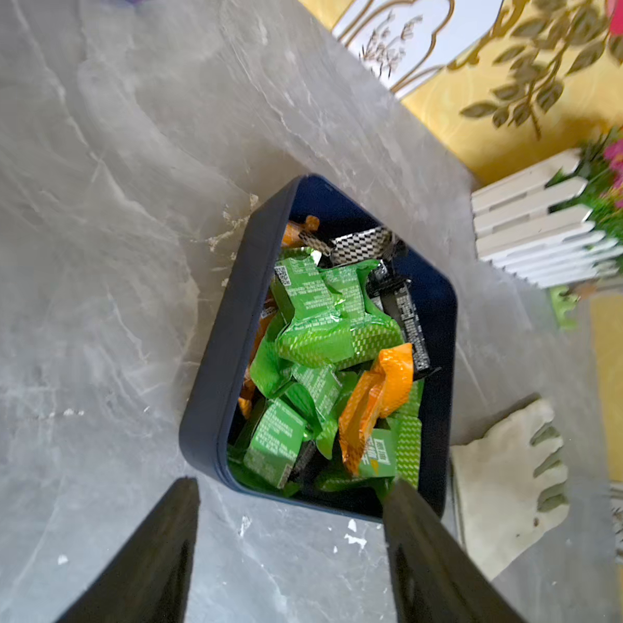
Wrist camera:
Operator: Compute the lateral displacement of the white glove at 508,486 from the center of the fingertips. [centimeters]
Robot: right: 25.0
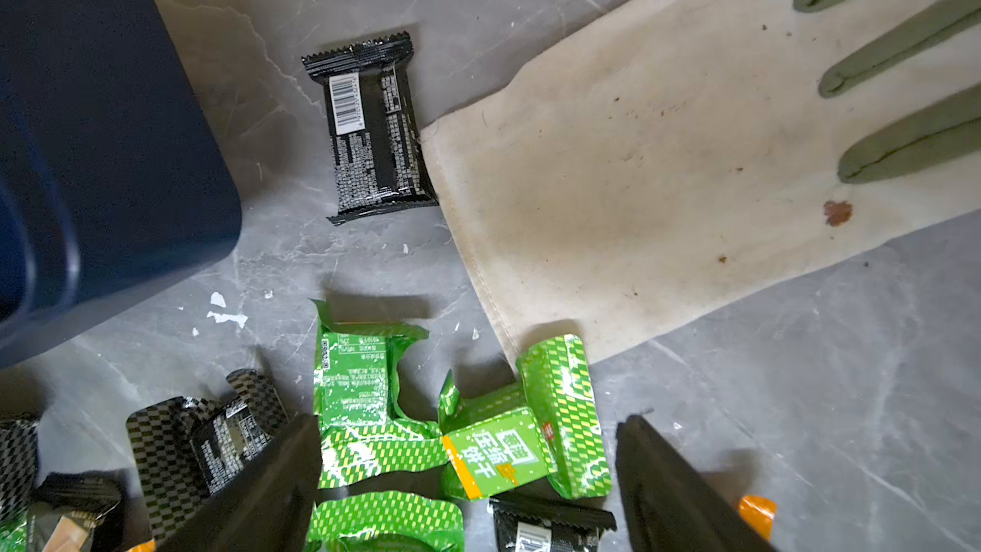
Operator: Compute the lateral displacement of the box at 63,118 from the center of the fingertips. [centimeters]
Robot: left: 11.7
